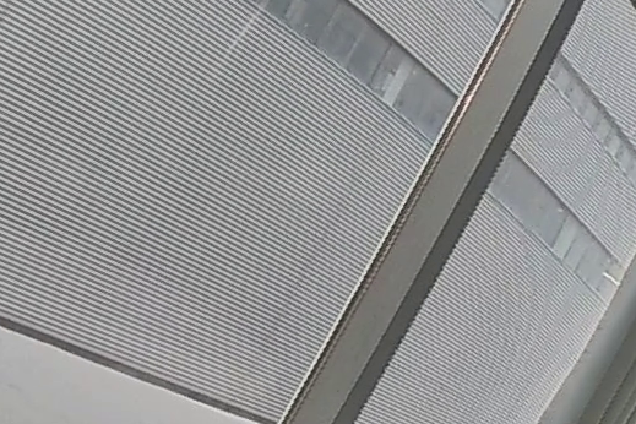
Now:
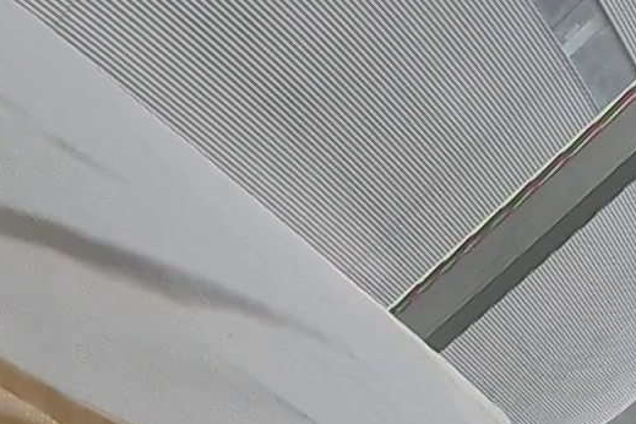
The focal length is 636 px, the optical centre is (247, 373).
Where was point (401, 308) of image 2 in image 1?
[297, 406]
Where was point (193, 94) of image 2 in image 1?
[31, 291]
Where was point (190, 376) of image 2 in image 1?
out of view
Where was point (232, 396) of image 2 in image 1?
out of view
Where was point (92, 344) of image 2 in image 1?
out of view
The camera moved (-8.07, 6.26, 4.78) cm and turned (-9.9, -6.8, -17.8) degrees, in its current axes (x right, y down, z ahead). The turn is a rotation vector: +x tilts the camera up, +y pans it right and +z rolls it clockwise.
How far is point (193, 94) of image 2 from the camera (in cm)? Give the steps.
Same point in image 1: (31, 291)
Lens distortion: too large to triangulate
Depth ≈ 117.2 cm
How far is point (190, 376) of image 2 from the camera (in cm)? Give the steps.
Same point in image 1: out of view, so can't triangulate
Depth ≈ 47.1 cm
